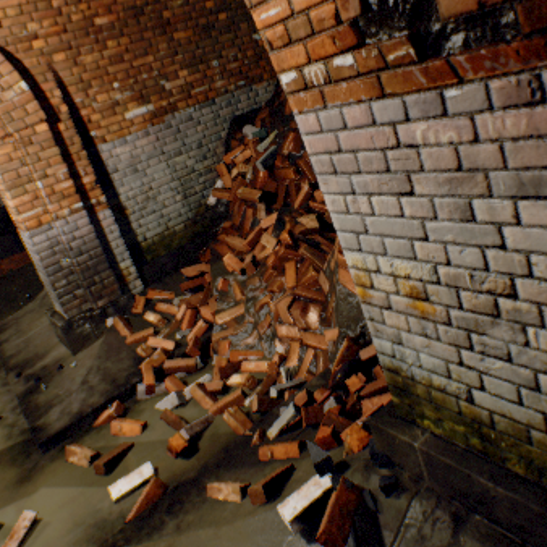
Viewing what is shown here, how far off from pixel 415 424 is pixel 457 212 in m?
1.27

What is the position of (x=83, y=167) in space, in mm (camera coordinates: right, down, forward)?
(-2159, -1235, 5860)

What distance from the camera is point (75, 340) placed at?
20.1 ft

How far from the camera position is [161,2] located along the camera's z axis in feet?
19.4

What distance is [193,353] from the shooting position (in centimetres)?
535

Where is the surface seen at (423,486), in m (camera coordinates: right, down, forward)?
(0.71, 0.97, 2.57)

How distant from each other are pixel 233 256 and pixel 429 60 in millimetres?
4222

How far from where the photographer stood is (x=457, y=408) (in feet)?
7.49

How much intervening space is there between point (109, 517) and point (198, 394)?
1146 mm

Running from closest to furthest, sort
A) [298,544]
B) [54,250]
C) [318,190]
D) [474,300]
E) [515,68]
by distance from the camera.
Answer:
1. [515,68]
2. [474,300]
3. [298,544]
4. [318,190]
5. [54,250]

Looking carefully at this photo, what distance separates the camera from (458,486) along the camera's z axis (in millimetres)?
2364

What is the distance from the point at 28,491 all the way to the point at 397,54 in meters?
4.46

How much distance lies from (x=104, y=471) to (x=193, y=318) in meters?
1.95

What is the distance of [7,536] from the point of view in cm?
409

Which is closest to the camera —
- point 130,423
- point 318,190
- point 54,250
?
point 130,423

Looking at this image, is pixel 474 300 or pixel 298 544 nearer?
pixel 474 300

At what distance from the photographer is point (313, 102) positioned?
6.57 feet

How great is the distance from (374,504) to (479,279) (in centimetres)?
135

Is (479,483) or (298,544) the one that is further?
(298,544)

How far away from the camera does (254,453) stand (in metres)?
3.72

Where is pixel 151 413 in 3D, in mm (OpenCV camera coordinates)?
(-1077, 1202, 4892)

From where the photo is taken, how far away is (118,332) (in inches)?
238

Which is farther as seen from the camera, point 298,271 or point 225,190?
point 225,190
